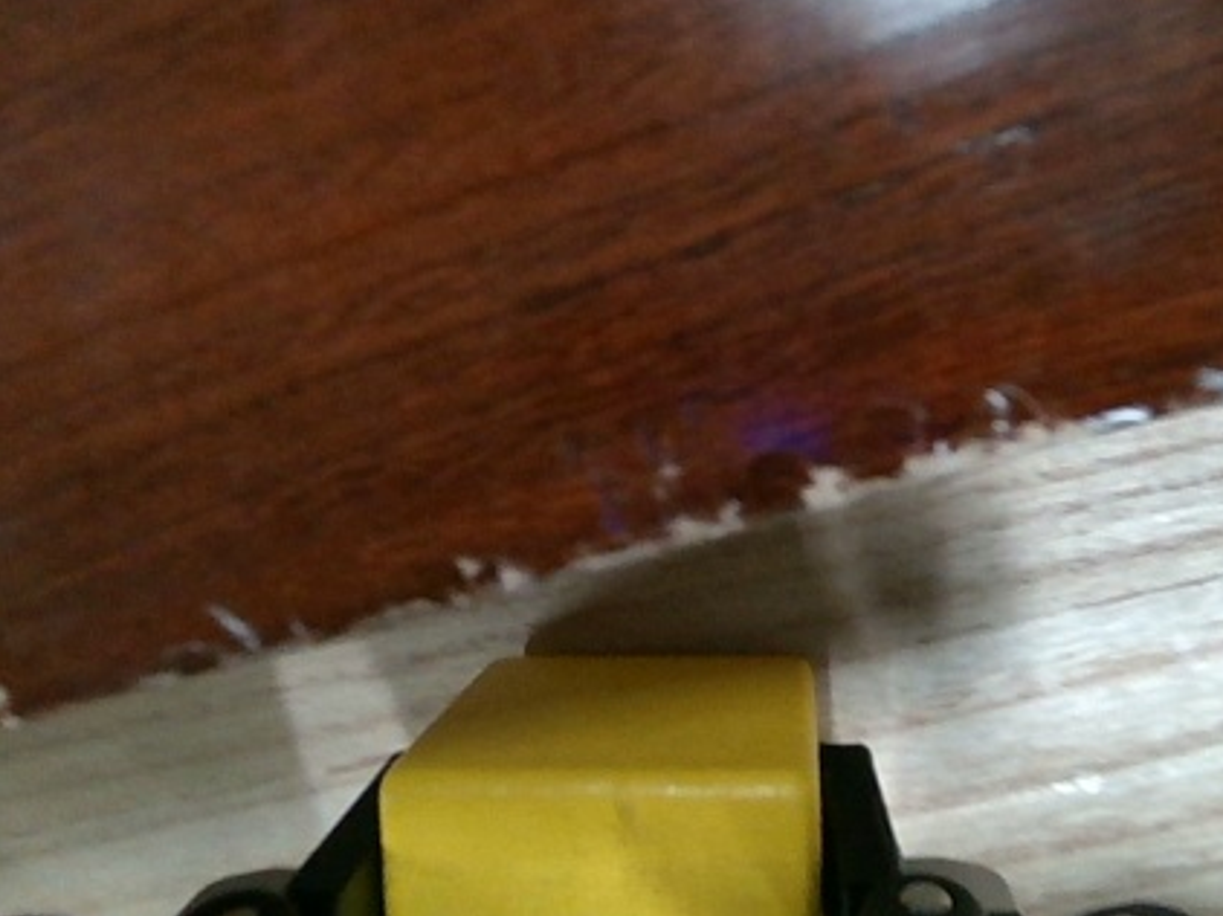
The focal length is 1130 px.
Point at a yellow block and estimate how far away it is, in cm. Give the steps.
Pixel: (607, 818)
Opposite edges: (386, 869), (815, 869)
Size in the image = 815 - 386 = 429 px
Actual size: about 4.8 cm
Depth = focal length * actual size / size in the image = 1130 * 4.8 / 429 = 12.6 cm
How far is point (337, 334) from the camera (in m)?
0.087
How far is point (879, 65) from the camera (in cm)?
8.0
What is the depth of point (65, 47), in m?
0.090
